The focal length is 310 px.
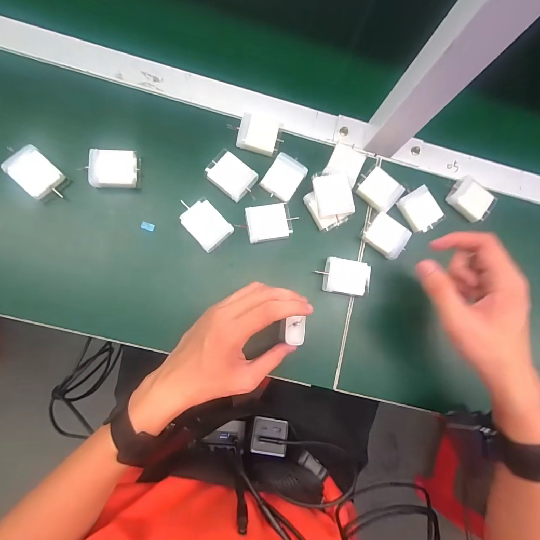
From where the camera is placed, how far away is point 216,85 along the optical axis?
0.38m

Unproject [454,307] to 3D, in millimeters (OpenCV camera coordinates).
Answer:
(166, 33, 276)

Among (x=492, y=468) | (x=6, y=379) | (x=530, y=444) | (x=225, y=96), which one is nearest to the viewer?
(x=530, y=444)

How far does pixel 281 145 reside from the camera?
1.250 feet

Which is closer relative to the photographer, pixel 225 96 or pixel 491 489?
pixel 491 489

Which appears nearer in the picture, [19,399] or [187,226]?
[187,226]

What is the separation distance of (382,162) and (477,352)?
0.25 m

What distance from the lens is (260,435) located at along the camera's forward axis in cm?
41.9

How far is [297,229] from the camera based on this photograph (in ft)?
1.22

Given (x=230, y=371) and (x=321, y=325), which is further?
(x=321, y=325)

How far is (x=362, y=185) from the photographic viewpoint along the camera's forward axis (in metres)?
0.38

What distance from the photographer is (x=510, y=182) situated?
0.42 m

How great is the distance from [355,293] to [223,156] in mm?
225

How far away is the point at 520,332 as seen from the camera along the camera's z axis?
0.885ft

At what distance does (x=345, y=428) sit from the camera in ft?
1.58

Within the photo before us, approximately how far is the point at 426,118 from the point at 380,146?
66mm

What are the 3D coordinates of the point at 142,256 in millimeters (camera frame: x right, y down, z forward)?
(-150, -16, 359)

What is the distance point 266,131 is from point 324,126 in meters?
0.08

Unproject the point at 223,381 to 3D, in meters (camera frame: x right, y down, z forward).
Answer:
(-0.045, 0.107, 0.293)

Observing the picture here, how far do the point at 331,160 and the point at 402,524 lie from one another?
496 mm

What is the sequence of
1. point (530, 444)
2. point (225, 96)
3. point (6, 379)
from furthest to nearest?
point (6, 379)
point (225, 96)
point (530, 444)

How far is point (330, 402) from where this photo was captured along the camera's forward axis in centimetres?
48.7

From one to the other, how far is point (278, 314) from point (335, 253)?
142 millimetres
